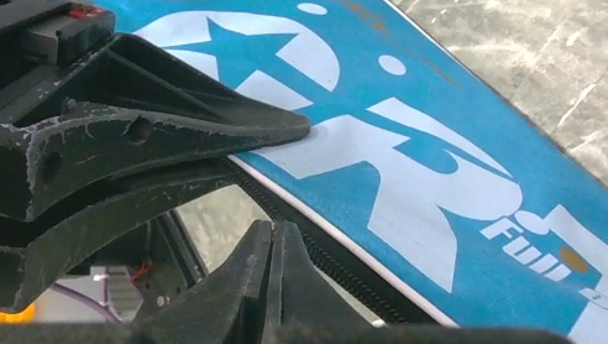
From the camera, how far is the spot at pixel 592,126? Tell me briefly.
The spot at pixel 592,126 appears at a camera distance of 283 millimetres.
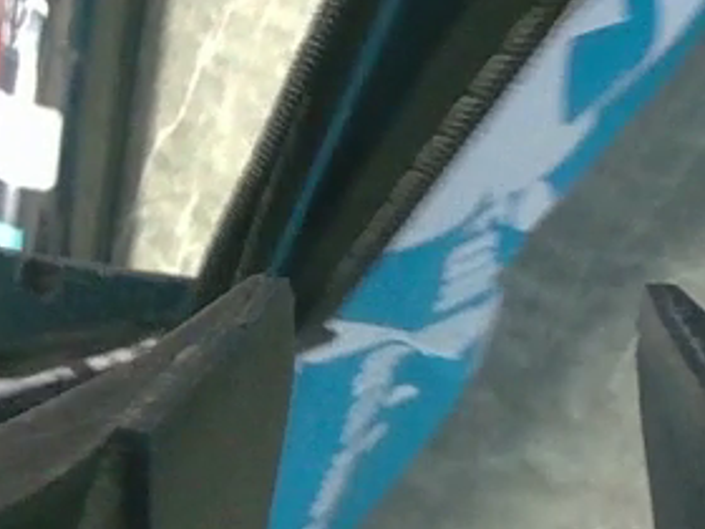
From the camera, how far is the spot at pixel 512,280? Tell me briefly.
The spot at pixel 512,280 appears at a camera distance of 392 millimetres.
